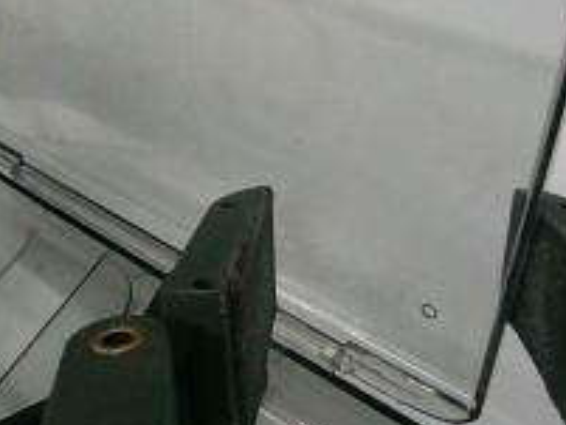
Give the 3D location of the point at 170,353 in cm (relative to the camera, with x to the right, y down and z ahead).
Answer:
(-1.2, 1.6, 7.0)

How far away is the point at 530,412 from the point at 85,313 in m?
0.132

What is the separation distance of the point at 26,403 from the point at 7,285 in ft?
0.198

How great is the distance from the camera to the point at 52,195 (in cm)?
18.6

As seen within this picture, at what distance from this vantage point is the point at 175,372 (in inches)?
2.90

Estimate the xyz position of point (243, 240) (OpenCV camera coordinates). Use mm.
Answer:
(-5, 4, 86)

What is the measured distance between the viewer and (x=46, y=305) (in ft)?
0.725

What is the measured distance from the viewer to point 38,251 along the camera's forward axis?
23.5 cm

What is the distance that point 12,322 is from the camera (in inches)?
8.74

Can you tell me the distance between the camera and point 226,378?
0.076 meters

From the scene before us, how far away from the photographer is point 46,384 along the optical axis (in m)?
0.189

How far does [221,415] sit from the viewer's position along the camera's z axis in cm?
7.7

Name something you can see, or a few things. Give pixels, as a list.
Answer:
- lid [283,49]
